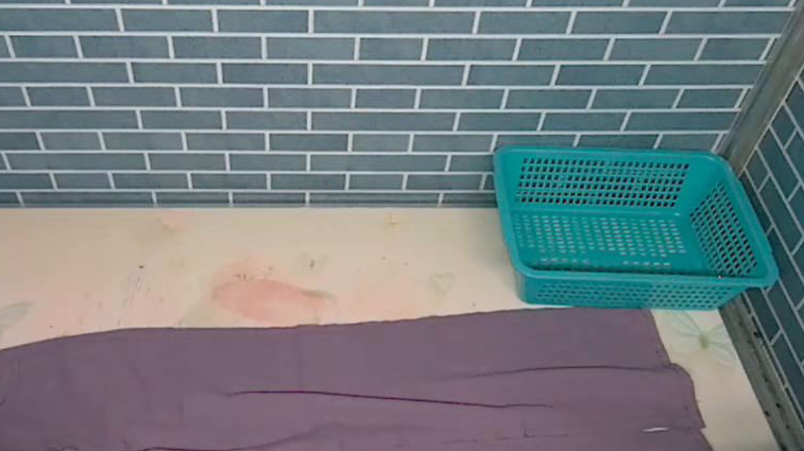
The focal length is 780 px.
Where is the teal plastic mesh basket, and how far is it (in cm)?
(578, 227), 121.7 cm
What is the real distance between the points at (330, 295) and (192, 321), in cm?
20.1
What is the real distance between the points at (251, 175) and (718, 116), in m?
0.697
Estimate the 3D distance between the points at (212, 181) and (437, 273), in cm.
38.0
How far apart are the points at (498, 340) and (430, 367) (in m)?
0.112
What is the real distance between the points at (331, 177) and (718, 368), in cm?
61.4
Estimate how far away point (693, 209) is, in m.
1.198
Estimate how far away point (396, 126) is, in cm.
114.7
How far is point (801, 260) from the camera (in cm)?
105.1
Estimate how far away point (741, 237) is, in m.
1.093
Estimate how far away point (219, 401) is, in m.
0.998
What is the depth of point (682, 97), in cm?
111.5
